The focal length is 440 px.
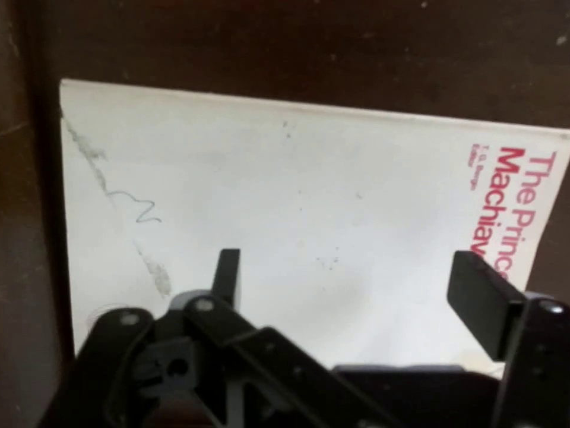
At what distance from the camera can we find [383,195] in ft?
0.58

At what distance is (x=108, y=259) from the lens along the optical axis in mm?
177

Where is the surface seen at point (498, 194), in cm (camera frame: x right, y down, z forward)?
(8.5, -0.8, 17.9)

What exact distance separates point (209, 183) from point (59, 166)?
0.191 ft

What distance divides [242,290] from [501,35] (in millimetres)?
139

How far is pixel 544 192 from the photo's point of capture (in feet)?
0.59

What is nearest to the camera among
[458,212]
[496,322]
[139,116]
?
[496,322]

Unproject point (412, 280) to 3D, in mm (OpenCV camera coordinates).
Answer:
(54, 29, 190)

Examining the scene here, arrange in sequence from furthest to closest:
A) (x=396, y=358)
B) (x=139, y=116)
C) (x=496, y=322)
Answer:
(x=396, y=358), (x=139, y=116), (x=496, y=322)

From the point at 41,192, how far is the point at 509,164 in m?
0.18

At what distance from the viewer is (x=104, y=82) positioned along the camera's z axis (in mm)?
156

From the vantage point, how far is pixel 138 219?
0.17 m

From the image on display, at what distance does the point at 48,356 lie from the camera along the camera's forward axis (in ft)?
0.60

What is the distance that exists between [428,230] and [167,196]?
10.7 centimetres

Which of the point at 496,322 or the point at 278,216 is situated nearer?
the point at 496,322

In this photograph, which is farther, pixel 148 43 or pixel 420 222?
pixel 420 222

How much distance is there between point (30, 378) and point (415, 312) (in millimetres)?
168

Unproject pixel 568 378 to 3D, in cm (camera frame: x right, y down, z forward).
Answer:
(5.5, 3.2, 8.7)

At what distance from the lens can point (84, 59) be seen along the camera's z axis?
0.503ft

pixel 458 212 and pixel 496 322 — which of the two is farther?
pixel 458 212

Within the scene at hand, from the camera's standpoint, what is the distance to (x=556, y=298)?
0.20m

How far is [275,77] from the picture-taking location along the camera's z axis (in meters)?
0.16

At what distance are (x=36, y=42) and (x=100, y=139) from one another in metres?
0.04
